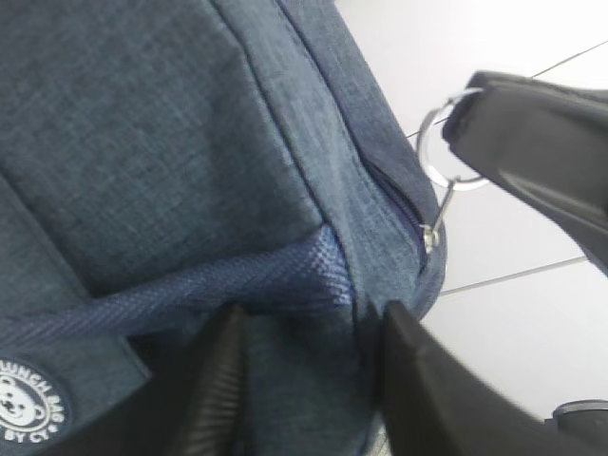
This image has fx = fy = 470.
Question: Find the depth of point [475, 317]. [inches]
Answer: Measured from the camera, point [475, 317] is 42 inches away.

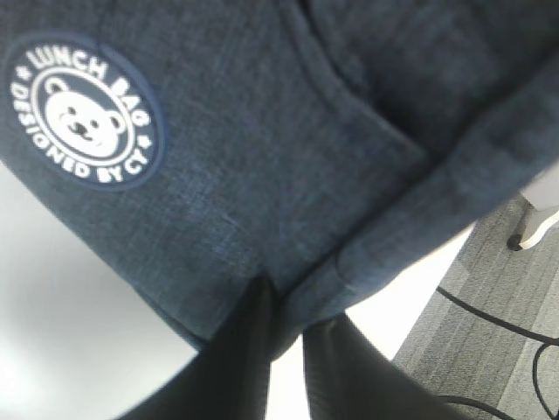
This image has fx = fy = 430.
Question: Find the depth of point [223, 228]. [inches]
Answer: Measured from the camera, point [223, 228] is 5 inches away.

